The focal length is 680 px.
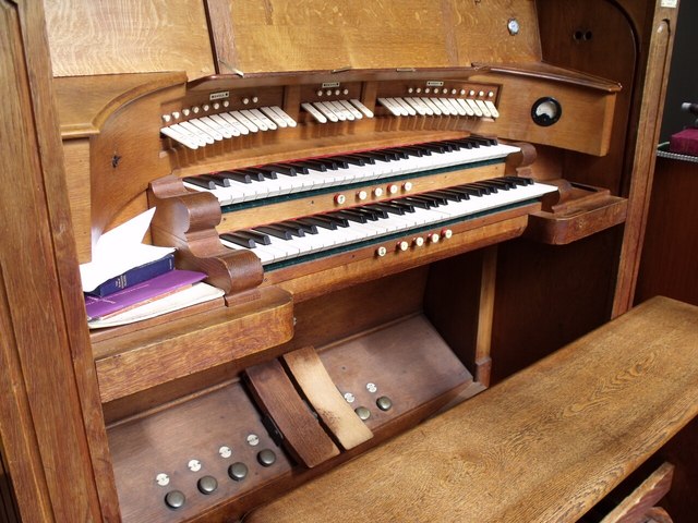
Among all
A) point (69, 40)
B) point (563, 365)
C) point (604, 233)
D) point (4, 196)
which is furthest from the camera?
point (604, 233)

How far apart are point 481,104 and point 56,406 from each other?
1812mm

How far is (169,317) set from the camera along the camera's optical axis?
53.9 inches

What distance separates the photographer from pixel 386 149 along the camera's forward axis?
214 cm

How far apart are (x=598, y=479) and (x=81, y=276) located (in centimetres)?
108

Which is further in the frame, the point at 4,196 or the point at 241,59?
the point at 241,59

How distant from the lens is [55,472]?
1.22 meters

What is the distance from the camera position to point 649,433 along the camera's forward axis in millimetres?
1534

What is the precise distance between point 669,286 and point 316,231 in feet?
6.08

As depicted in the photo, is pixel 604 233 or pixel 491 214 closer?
pixel 491 214

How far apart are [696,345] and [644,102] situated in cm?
95

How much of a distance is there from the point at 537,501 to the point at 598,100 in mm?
1617

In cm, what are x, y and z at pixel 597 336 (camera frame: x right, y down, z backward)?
(72, 22, -199)

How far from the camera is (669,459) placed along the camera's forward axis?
6.56 feet

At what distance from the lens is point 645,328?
6.66 ft

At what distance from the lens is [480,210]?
2098 millimetres

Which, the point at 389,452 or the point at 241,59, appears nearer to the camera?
the point at 389,452

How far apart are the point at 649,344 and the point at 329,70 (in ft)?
3.89

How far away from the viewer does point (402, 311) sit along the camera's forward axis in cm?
281

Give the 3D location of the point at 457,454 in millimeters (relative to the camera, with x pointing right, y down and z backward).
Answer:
(229, 409, -1443)

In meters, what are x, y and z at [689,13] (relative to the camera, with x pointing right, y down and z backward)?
(1.84, -1.34, -3.69)

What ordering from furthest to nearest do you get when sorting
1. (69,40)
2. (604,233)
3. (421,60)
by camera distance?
(604,233) > (421,60) > (69,40)

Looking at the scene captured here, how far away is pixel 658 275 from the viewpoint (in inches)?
115
